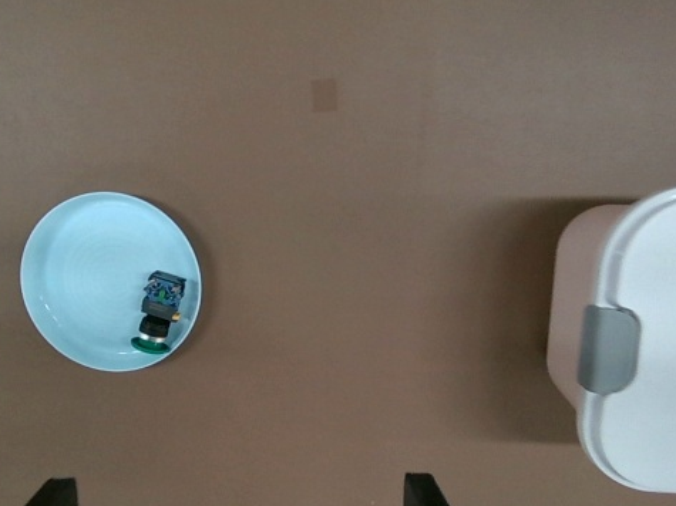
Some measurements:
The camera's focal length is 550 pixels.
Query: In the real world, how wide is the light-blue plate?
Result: 18.5 centimeters
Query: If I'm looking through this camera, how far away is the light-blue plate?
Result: 56.4 centimeters
